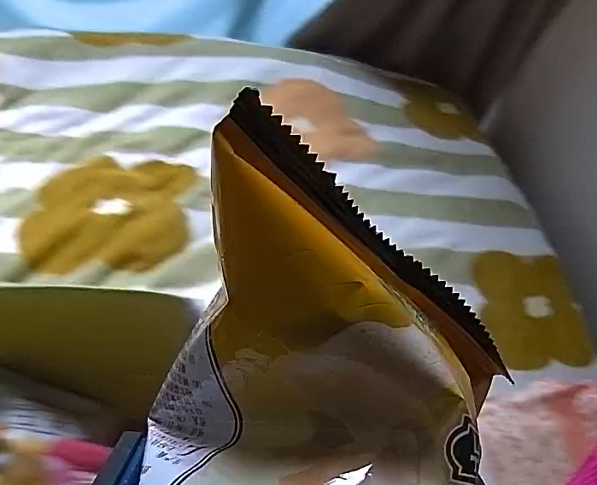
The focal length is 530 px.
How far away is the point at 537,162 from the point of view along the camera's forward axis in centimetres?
127.7

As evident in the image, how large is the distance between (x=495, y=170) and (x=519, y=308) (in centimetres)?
42.0

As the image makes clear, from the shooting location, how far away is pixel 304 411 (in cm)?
8.5

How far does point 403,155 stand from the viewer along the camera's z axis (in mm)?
1093

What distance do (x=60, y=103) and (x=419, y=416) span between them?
3.263ft

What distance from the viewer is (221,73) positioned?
1073mm

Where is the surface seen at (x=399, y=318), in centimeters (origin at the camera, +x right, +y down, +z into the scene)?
(1.7, 1.2, 8.4)

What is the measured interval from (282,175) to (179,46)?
1121mm

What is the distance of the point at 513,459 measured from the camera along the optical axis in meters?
0.466

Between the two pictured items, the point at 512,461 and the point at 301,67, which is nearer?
the point at 512,461

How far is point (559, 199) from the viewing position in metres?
1.188

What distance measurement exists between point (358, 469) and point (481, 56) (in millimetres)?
1525

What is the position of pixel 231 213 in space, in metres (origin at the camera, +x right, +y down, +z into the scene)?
(-0.011, -0.005, 0.086)

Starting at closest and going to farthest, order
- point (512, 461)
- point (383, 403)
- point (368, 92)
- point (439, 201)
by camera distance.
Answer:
point (383, 403) < point (512, 461) < point (439, 201) < point (368, 92)

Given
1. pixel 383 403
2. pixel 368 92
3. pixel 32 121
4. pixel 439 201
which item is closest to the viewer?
pixel 383 403

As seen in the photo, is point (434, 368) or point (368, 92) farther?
point (368, 92)

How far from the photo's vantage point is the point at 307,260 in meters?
0.085

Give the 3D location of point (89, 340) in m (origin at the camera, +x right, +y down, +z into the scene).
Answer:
(-0.140, 0.062, 0.326)

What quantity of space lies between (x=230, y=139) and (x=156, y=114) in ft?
3.082

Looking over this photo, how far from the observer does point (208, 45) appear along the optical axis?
111.8 centimetres

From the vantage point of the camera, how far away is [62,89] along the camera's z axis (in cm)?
92.7

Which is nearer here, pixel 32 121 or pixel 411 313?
pixel 411 313

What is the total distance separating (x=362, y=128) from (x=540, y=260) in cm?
46.1
